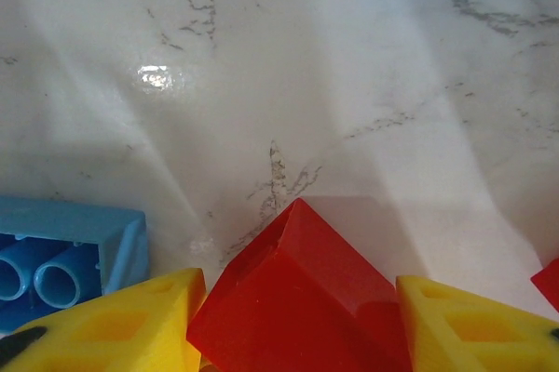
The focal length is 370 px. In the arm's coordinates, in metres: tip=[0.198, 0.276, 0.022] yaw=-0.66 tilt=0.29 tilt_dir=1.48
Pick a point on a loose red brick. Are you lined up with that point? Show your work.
Loose red brick: pixel (298, 260)
Where the gripper would land: (300, 293)
Offset right in the picture ≈ 0.002 m
Offset up in the picture ≈ 0.018 m
Picture right, in the arm's axes = (cos(yaw), sin(yaw)) = (cos(-0.66), sin(-0.66)) = (0.790, -0.613)
Picture up, in the arm's axes = (-sin(yaw), cos(yaw)) = (0.613, 0.790)
Move = offset right · picture right + offset up · picture up = 0.002 · (0.790, -0.613) + 0.018 · (0.613, 0.790) = (0.013, 0.013) m
Target = tip + move = (0.198, 0.276) + (0.013, 0.013) = (0.211, 0.289) m
Distance to move = √(0.013² + 0.013²) = 0.018 m
Lined up (within 0.02 m)? 0.018 < 0.02, so yes
